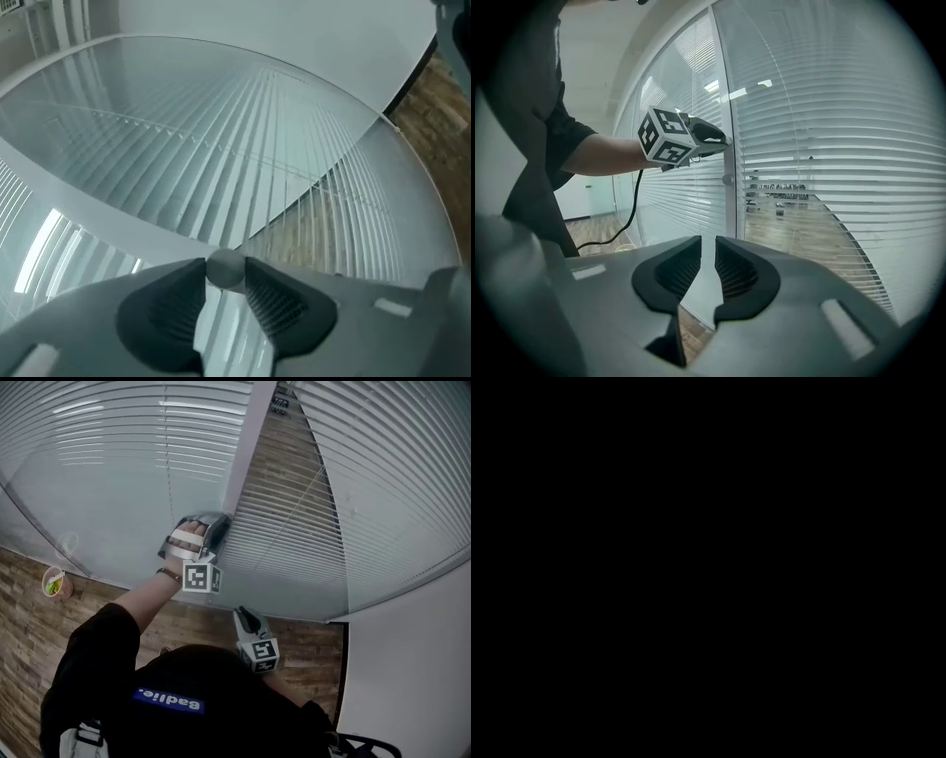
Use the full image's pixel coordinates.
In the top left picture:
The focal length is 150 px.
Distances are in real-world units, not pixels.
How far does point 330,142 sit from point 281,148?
174 mm

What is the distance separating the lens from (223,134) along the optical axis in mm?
252

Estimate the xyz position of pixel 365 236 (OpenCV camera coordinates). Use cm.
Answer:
(23.2, 8.7, 21.8)

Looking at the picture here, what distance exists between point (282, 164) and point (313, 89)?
1.807 feet

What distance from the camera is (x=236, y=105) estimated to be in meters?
0.316

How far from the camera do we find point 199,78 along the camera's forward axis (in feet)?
1.159

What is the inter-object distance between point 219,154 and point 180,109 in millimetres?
136

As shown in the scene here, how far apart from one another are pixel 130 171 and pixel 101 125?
13.3cm

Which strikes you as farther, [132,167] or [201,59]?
[201,59]

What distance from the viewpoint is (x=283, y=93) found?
17.01 inches

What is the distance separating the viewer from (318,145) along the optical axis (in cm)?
31.8

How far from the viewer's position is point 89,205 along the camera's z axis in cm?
10.6

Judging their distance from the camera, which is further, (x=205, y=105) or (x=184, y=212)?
(x=205, y=105)

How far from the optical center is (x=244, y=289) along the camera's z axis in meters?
0.100

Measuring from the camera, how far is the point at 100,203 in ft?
0.360

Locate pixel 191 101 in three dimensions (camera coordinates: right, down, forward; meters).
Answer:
(-0.091, -0.187, 0.287)

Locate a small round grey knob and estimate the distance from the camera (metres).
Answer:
(227, 267), 0.101 metres

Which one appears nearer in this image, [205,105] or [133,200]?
[133,200]
